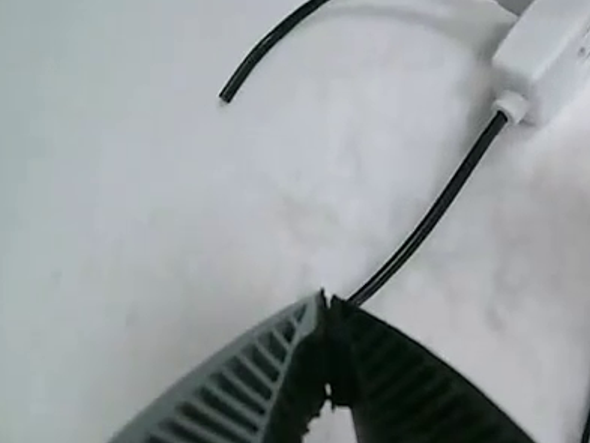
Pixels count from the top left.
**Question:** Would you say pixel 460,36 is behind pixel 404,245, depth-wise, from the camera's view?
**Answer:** yes

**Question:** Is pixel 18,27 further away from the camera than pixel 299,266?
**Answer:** yes

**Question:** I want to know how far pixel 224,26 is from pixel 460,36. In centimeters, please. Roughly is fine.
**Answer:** 10 centimeters

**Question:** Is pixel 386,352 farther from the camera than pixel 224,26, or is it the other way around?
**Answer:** pixel 224,26

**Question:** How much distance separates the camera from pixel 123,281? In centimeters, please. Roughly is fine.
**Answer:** 24 centimeters

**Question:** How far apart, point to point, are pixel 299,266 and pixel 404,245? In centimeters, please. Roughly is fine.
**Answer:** 4 centimeters

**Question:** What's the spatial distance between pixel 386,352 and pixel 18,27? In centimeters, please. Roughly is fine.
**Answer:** 27 centimeters

